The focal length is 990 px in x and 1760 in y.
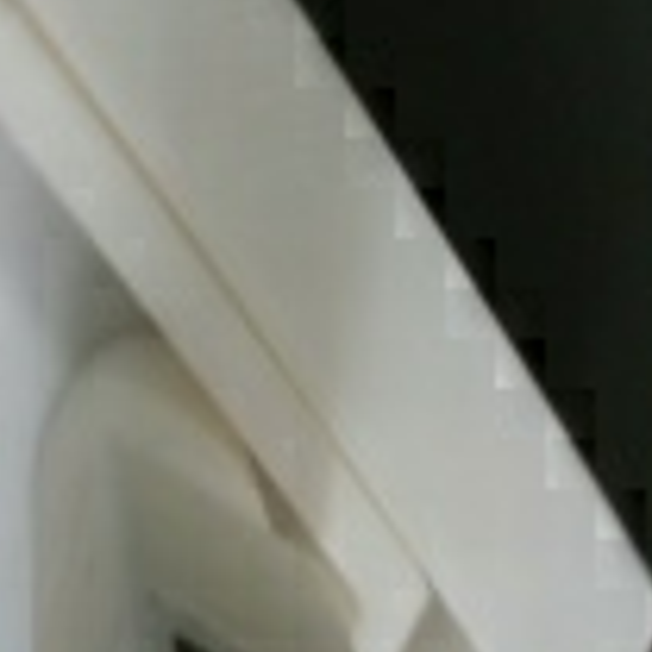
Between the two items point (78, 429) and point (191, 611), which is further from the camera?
point (78, 429)

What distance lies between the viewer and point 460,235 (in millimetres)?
158

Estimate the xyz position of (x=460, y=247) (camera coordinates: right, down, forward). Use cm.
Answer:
(2.1, -0.7, 15.9)

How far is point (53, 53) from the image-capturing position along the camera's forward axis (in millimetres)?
110

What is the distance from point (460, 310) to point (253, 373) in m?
0.027

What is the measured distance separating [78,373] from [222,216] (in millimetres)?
34

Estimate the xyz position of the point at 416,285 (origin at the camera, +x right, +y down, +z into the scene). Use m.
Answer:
(0.011, -0.003, 0.127)

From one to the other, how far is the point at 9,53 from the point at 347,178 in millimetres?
41

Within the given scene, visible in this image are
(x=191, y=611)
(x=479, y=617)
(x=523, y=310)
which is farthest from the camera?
(x=523, y=310)

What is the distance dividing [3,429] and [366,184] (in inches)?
2.26

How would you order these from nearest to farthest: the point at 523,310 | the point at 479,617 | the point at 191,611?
the point at 191,611 < the point at 479,617 < the point at 523,310

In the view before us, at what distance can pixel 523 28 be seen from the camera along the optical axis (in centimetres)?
15.5

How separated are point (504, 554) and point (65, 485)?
0.059 metres

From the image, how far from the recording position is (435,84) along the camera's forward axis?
153 mm

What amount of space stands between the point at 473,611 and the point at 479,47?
49 mm

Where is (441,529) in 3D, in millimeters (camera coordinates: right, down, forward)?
(15, 15, 134)

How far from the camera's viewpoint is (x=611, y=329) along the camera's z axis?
16.8cm

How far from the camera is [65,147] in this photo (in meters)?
0.112

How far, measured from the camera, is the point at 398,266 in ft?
0.412

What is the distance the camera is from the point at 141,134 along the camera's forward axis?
0.114m

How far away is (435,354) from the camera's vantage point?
12.9 centimetres

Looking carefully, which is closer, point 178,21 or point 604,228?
point 178,21

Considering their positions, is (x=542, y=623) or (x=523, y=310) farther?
(x=523, y=310)
